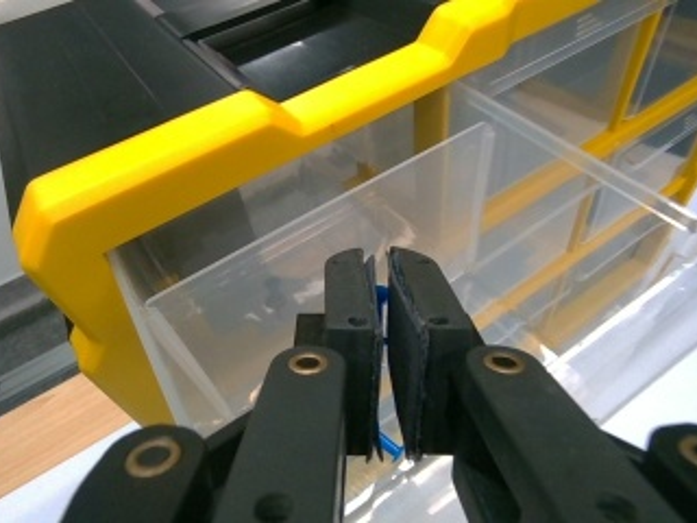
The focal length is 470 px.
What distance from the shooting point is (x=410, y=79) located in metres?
0.140

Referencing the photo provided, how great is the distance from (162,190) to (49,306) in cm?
150.7

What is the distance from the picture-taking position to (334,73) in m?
0.145

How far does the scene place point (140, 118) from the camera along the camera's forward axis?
0.408ft

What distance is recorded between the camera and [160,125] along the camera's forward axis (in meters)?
0.121

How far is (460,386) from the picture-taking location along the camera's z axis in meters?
0.075

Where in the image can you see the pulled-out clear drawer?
[316, 288]

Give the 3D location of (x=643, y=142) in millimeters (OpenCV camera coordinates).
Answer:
(164, -66, 269)

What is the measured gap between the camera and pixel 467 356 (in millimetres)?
75

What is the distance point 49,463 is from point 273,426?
46.1cm

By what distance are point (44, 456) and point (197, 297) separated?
434 millimetres

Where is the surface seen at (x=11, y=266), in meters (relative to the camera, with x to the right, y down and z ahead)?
(-0.973, 0.016, 1.307)

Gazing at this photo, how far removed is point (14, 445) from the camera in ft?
1.385

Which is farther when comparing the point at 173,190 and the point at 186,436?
the point at 173,190

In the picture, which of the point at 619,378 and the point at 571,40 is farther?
the point at 571,40

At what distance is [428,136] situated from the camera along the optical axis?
0.581 ft

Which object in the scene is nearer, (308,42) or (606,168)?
(606,168)

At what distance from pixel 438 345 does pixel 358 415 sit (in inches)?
0.71
